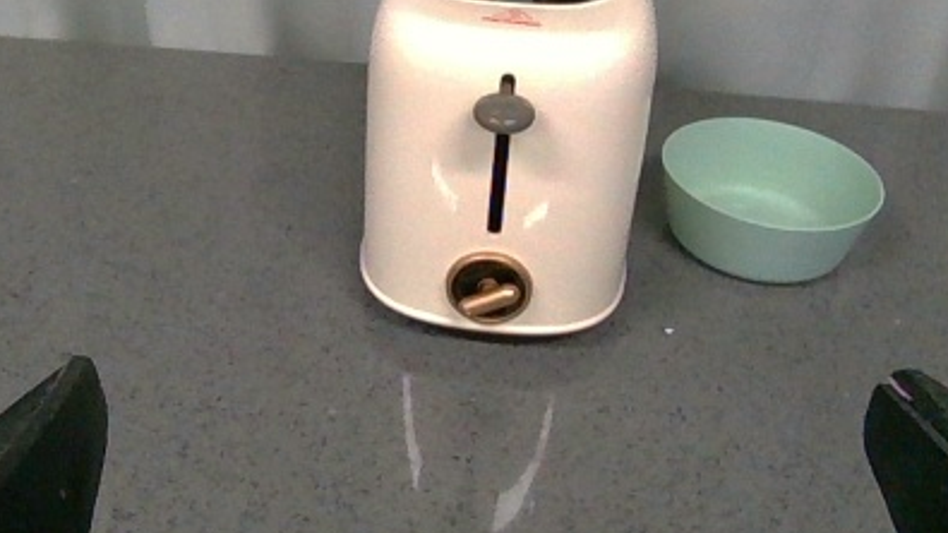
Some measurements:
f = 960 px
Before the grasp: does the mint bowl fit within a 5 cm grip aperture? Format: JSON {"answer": false}
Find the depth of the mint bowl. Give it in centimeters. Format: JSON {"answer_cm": 59.0}
